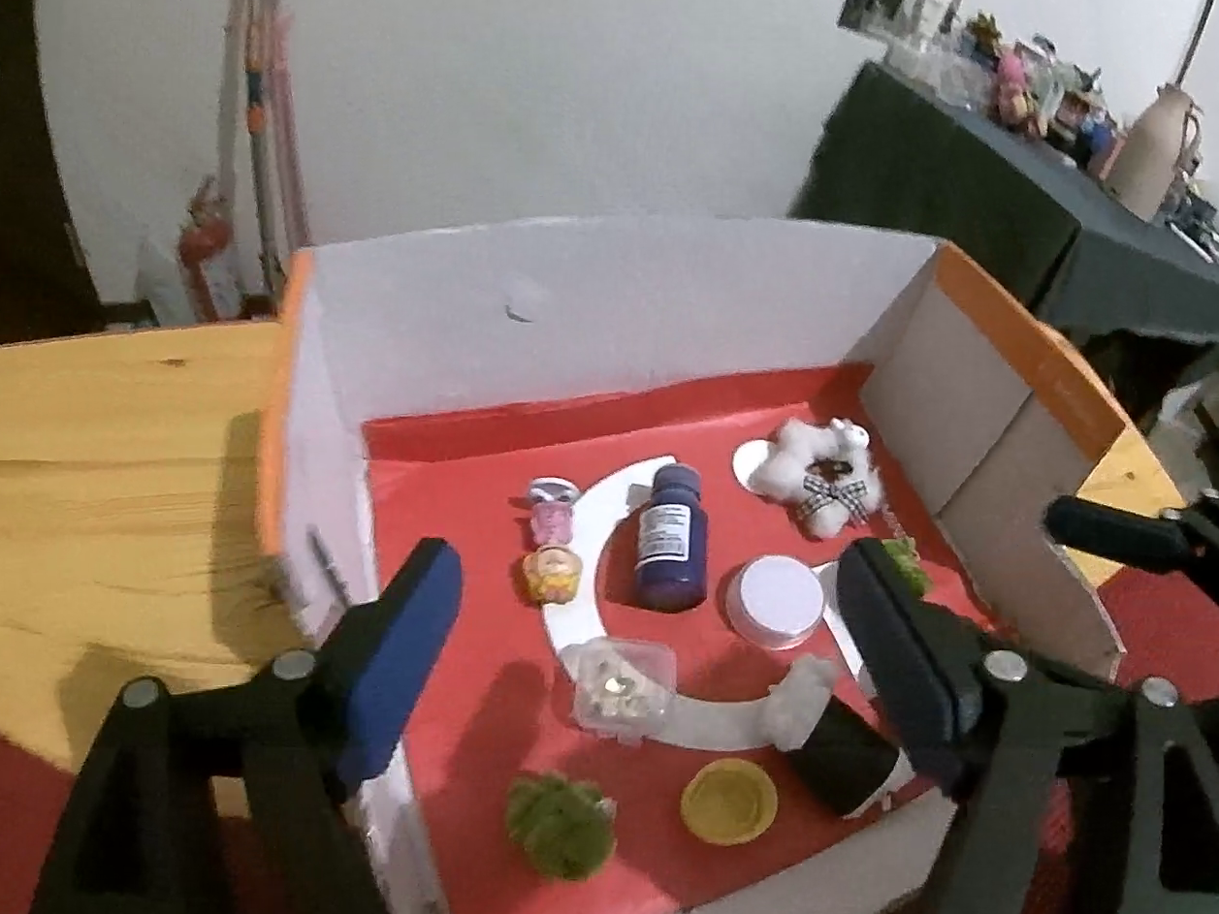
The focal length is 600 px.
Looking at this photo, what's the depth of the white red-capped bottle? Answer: I can't answer that: there isn't a white red-capped bottle in the photo.
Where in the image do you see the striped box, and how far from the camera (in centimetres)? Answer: This photo doesn't show any striped box.
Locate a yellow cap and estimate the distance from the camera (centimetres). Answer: (729,800), 16 cm
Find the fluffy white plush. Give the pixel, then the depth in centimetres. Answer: (816,466), 27 cm
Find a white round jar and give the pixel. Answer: (778,601)
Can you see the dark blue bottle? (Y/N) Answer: Y.
